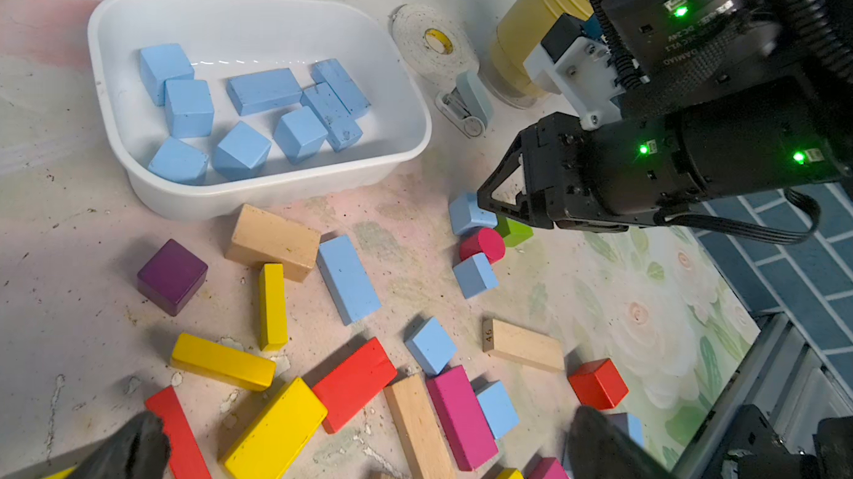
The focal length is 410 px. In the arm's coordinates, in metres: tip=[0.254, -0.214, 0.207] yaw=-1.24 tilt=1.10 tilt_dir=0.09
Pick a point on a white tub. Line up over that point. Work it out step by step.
White tub: pixel (240, 34)
Going straight down, the gripper lands at: (233, 446)
Gap right in the image ≈ -0.043 m
Gap up in the image ≈ 0.283 m
Image right, in the arm's axes = (cos(yaw), sin(yaw)) = (cos(-1.24), sin(-1.24)) = (0.325, -0.946)
Image up, in the arm's axes = (-sin(yaw), cos(yaw)) = (0.946, 0.325)
Move = gap right × image right + gap up × image up = -0.043 × (0.325, -0.946) + 0.283 × (0.946, 0.325) = (0.254, 0.133) m
Goal = tip + move = (0.254, -0.214) + (0.254, 0.133) = (0.508, -0.081) m
Length of the move = √(0.254² + 0.133²) = 0.287 m
Lined up already (within 0.02 m)? 0.287 ≥ 0.02, so no
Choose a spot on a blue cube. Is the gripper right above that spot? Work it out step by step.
Blue cube: pixel (166, 64)
Going straight down, the gripper lands at: (233, 446)
Gap right in the image ≈ -0.089 m
Gap up in the image ≈ 0.231 m
Image right, in the arm's axes = (cos(yaw), sin(yaw)) = (cos(-1.24), sin(-1.24)) = (0.325, -0.946)
Image up, in the arm's axes = (-sin(yaw), cos(yaw)) = (0.946, 0.325)
Move = gap right × image right + gap up × image up = -0.089 × (0.325, -0.946) + 0.231 × (0.946, 0.325) = (0.190, 0.159) m
Goal = tip + move = (0.254, -0.214) + (0.190, 0.159) = (0.444, -0.055) m
Length of the move = √(0.190² + 0.159²) = 0.248 m
Lined up (within 0.02 m)? 0.248 ≥ 0.02, so no
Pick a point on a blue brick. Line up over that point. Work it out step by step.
Blue brick: pixel (347, 280)
Going straight down, the gripper lands at: (233, 446)
Gap right in the image ≈ 0.069 m
Gap up in the image ≈ 0.101 m
Image right, in the arm's axes = (cos(yaw), sin(yaw)) = (cos(-1.24), sin(-1.24)) = (0.325, -0.946)
Image up, in the arm's axes = (-sin(yaw), cos(yaw)) = (0.946, 0.325)
Move = gap right × image right + gap up × image up = 0.069 × (0.325, -0.946) + 0.101 × (0.946, 0.325) = (0.118, -0.032) m
Goal = tip + move = (0.254, -0.214) + (0.118, -0.032) = (0.372, -0.246) m
Length of the move = √(0.118² + (-0.032)²) = 0.122 m
Lined up already (within 0.02 m)? 0.122 ≥ 0.02, so no
